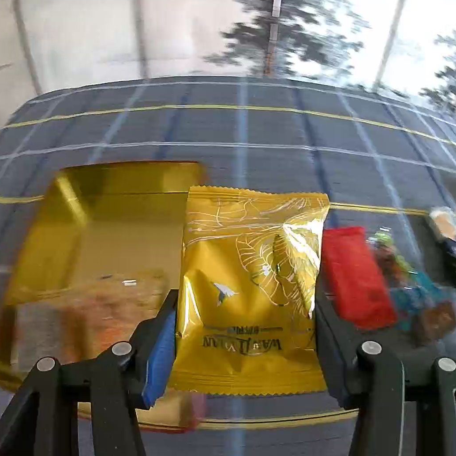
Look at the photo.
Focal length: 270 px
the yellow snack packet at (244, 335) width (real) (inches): 2
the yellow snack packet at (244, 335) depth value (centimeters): 10
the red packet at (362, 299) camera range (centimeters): 22
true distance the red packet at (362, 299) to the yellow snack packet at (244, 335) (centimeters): 16
